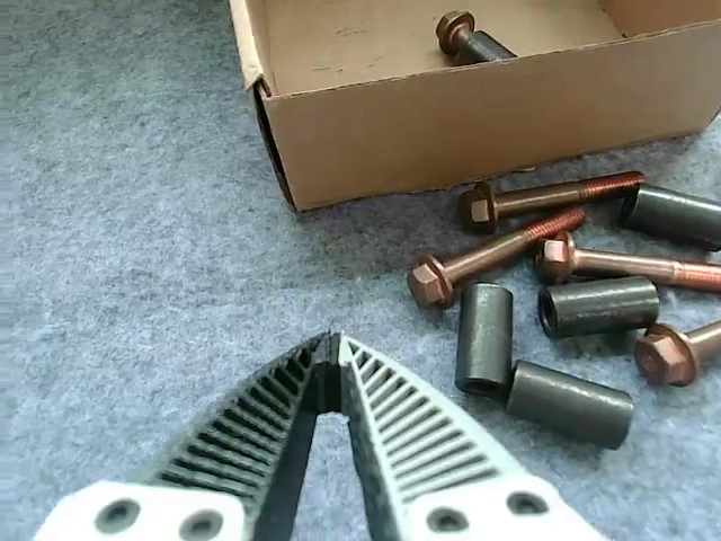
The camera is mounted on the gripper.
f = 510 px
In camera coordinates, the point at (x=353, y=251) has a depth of 0.190 meters.
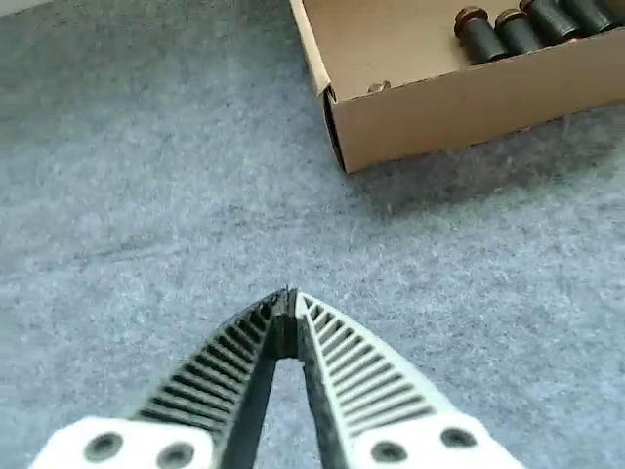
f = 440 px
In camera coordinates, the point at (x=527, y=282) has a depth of 0.190 meters.
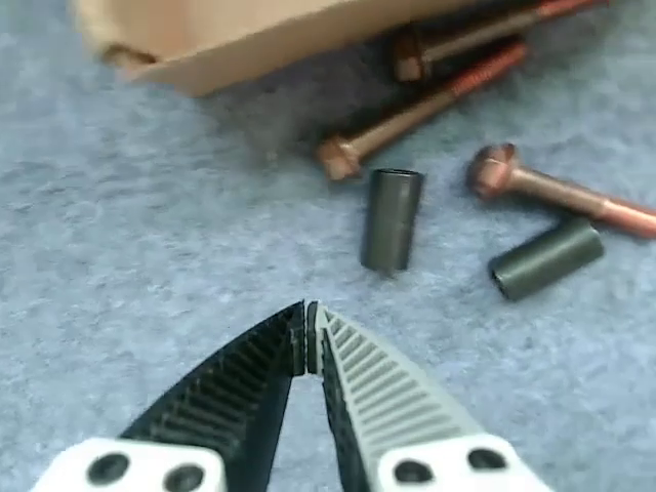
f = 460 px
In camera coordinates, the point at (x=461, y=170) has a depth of 0.155 meters.
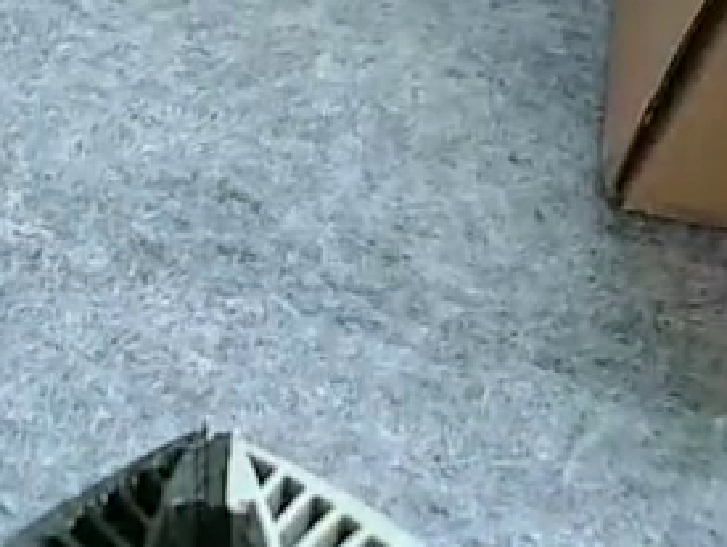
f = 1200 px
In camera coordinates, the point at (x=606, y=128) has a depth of 0.206 meters.
